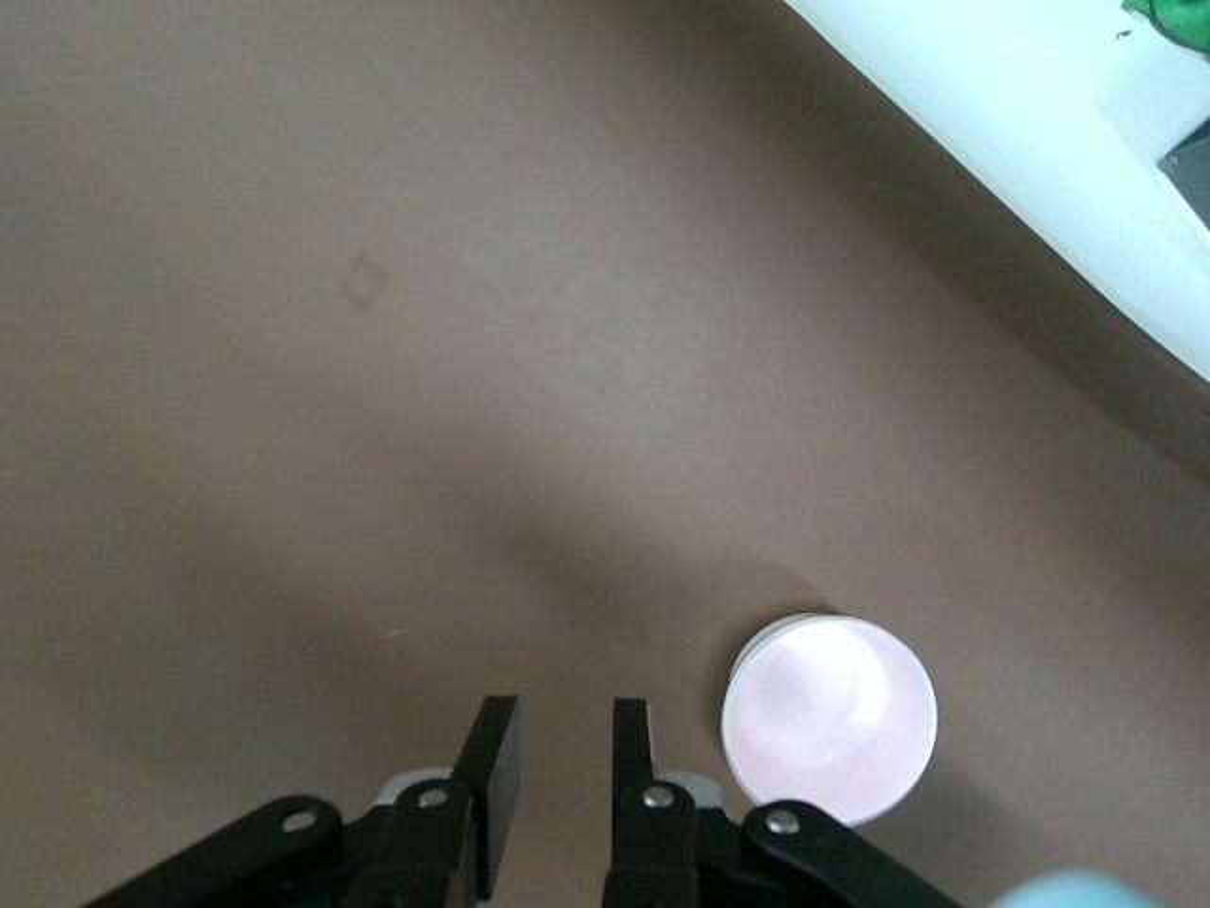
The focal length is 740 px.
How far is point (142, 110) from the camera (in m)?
0.415
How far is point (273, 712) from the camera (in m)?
0.451
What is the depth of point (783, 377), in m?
0.437
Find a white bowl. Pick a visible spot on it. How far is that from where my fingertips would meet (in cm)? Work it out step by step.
Where the fingertips would meet: at (564, 739), depth ≈ 16.4 cm
White bowl: at (829, 708), depth ≈ 44.4 cm
Forward = object depth − fingertip depth = 44.4 − 16.4 = 28.0 cm
Right of the fingertips ≈ 14.3 cm
Down from the fingertips ≈ 8.7 cm
Straight-line distance = √(forward² + right² + down²) = √(28.0² + 14.3² + 8.7²) = 32.6 cm
